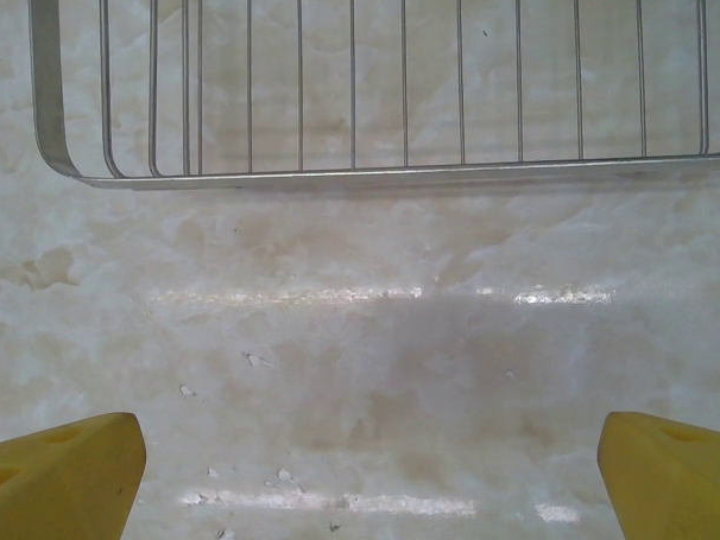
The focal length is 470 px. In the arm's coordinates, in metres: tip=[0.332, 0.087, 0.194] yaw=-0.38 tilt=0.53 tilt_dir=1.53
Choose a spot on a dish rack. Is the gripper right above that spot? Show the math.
Dish rack: at (292, 77)
Going straight down, the gripper lands at: (428, 335)
Offset right in the picture ≈ -0.083 m
Offset up in the picture ≈ 0.159 m
Picture right, in the arm's axes = (cos(yaw), sin(yaw)) = (cos(-0.38), sin(-0.38)) = (0.929, -0.371)
Picture up, in the arm's axes = (-sin(yaw), cos(yaw)) = (0.371, 0.929)
Move = offset right × picture right + offset up × picture up = -0.083 × (0.929, -0.371) + 0.159 × (0.371, 0.929) = (-0.018, 0.179) m
Target = tip + move = (0.332, 0.087) + (-0.018, 0.179) = (0.314, 0.266) m
Length of the move = √((-0.018)² + 0.179²) = 0.180 m
Lined up (within 0.02 m)? 0.180 ≥ 0.02, so no
